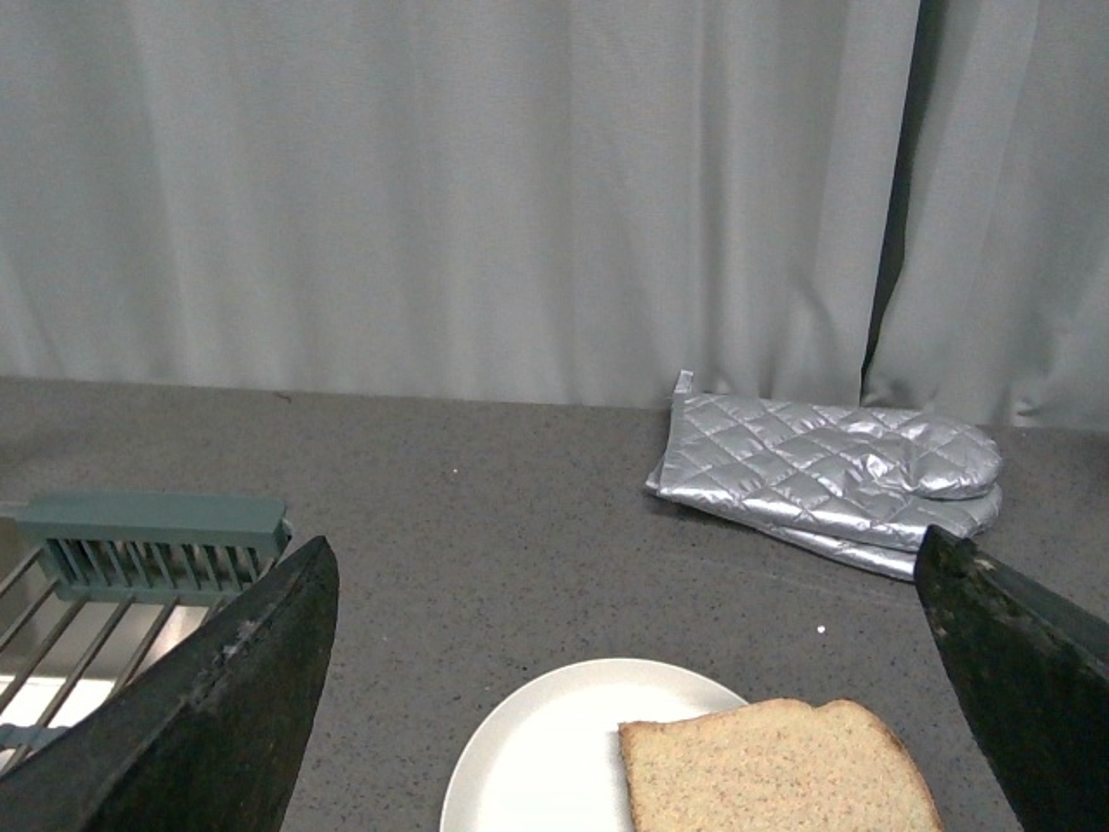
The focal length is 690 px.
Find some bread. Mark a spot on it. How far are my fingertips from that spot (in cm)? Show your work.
Where the fingertips would meet: pixel (614, 571), depth ≈ 10.2 cm
Bread: pixel (780, 763), depth ≈ 33.7 cm
Ahead = object depth − fingertip depth = 33.7 − 10.2 = 23.5 cm
Right of the fingertips ≈ 10.2 cm
Down from the fingertips ≈ 14.4 cm
Straight-line distance = √(ahead² + right² + down²) = √(23.5² + 10.2² + 14.4²) = 29.4 cm
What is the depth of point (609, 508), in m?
0.538
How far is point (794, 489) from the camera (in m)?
0.509
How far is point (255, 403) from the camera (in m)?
0.650
